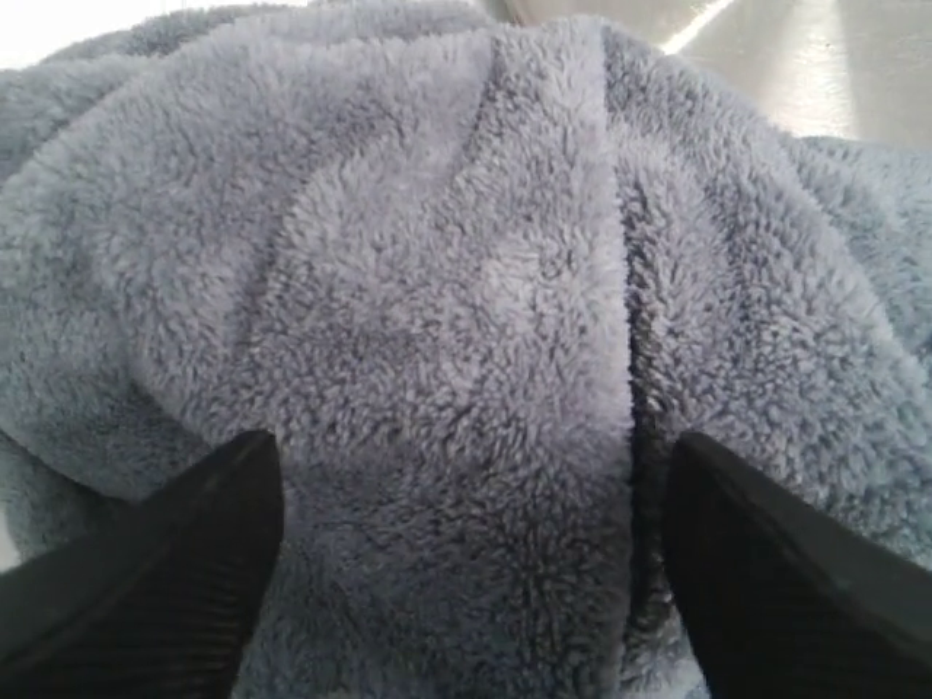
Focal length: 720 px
pre-approach fingertip alignment for the towel at (457,251) (centimeters; count right and up as positive):
[0, 4]
depth to the towel at (457,251) (centimeters):
13
